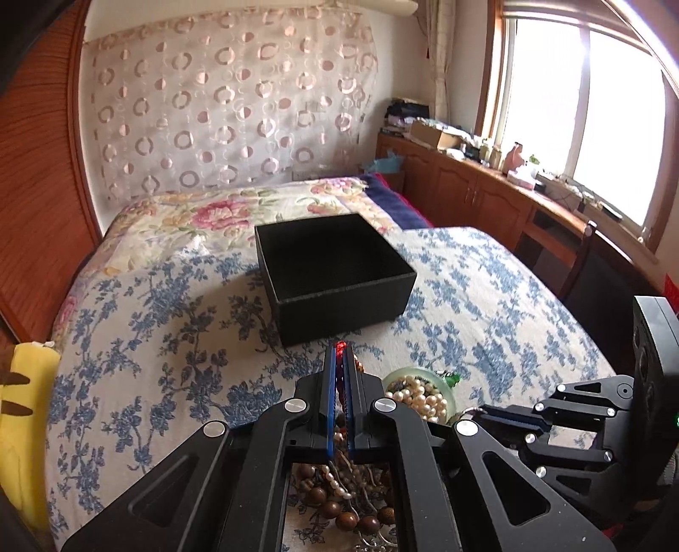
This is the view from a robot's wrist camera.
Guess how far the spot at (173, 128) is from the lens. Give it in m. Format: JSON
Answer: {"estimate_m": 1.35}
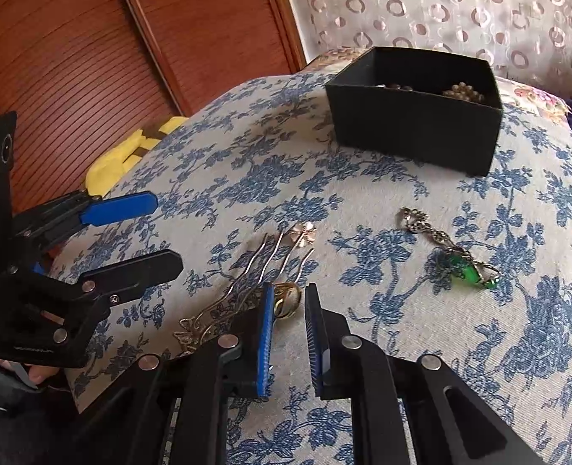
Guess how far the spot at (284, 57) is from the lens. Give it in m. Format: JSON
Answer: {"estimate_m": 1.13}
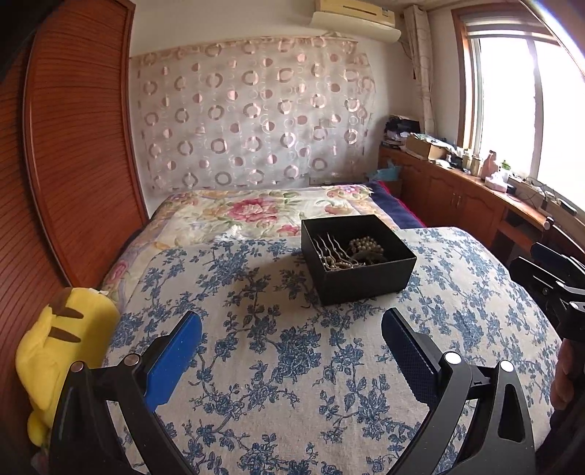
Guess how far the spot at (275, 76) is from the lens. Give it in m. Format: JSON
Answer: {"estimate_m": 1.57}
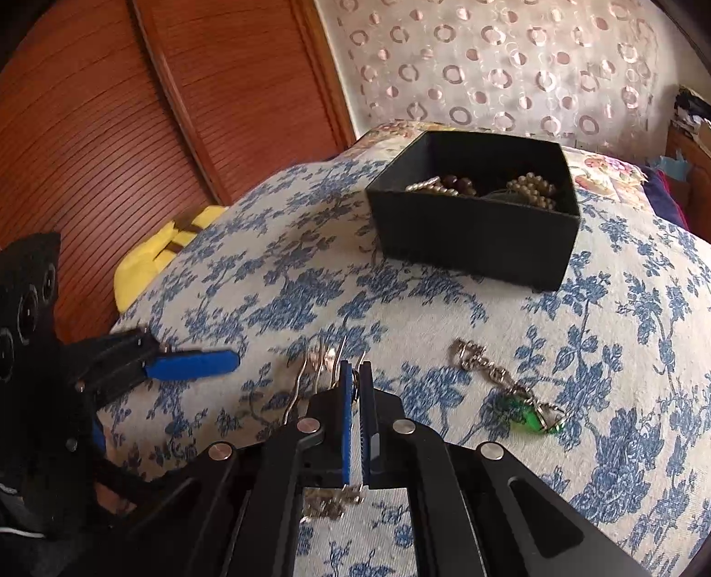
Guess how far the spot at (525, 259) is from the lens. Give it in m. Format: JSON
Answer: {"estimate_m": 0.14}
